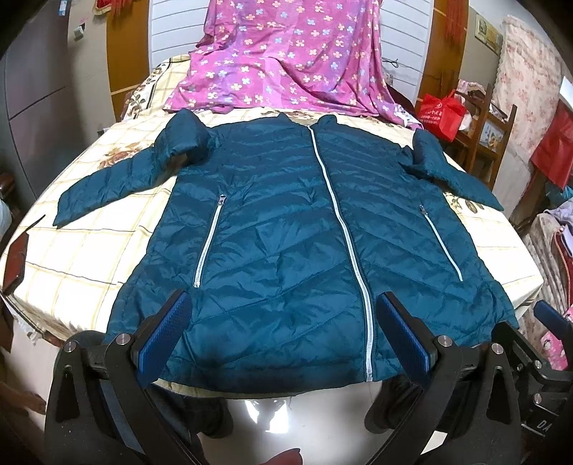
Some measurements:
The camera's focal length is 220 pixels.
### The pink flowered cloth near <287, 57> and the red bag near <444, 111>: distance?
101.1 centimetres

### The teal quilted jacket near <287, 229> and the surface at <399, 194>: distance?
24.2 centimetres

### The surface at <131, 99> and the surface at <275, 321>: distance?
119.4 centimetres

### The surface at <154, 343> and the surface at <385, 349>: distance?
20.1 centimetres

